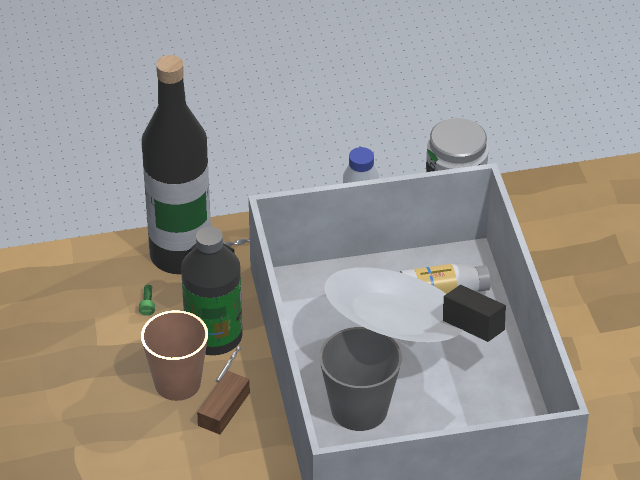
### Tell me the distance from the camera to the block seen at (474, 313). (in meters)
2.51

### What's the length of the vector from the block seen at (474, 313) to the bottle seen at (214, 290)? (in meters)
0.29

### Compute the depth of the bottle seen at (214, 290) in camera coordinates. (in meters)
2.54

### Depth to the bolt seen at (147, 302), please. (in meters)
2.65

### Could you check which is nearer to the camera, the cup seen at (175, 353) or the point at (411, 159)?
cup seen at (175, 353)

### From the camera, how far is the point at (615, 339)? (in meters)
2.63

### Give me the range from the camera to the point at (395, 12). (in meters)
4.31

